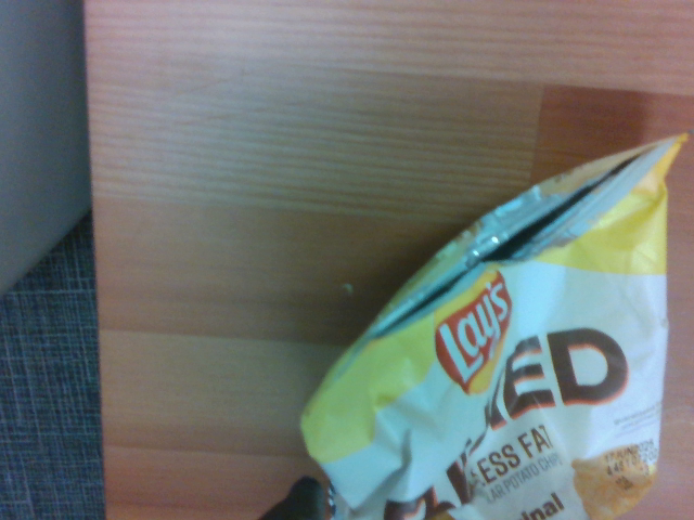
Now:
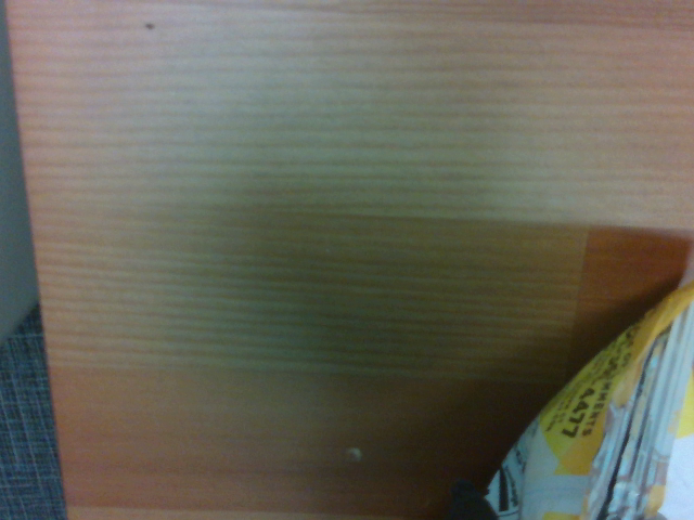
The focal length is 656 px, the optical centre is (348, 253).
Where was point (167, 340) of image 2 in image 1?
[193, 177]
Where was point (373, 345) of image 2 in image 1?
[365, 187]
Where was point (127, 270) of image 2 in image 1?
[163, 112]
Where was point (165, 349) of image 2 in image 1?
[191, 185]
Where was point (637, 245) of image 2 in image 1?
[583, 103]
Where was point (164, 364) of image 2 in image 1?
[189, 199]
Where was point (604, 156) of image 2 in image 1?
[555, 25]
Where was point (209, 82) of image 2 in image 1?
out of view
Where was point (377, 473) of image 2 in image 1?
[365, 307]
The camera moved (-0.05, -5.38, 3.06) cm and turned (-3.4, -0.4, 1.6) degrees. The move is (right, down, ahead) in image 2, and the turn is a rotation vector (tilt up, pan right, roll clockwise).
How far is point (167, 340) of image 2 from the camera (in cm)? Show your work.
Same point in image 1: (193, 177)
Lens distortion: small
Without the rotation = (193, 177) rotated by (3.4, 0.4, -1.6) degrees = (194, 142)
Shift in y = 142 - 340 = -198 px
Pixels from centre = 142 - 253 = -111 px
Depth = (focal length * move down - pixels from centre * move ahead) / shift = (656 * (-5.38) - (-111) * 3.06) / (-198) = (-3529.28 - (-339.66)) / (-198) = -3189.62 / (-198) = 16.1 cm
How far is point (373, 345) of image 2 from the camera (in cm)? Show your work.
Same point in image 1: (365, 187)
Lens distortion: small
Without the rotation = (365, 187) rotated by (3.4, 0.4, -1.6) degrees = (367, 147)
Shift in y = 147 - 345 = -198 px
Pixels from centre = 147 - 253 = -106 px
Depth = (focal length * move down - pixels from centre * move ahead) / shift = (656 * (-5.38) - (-106) * 3.06) / (-198) = (-3529.28 - (-324.36)) / (-198) = -3204.92 / (-198) = 16.2 cm
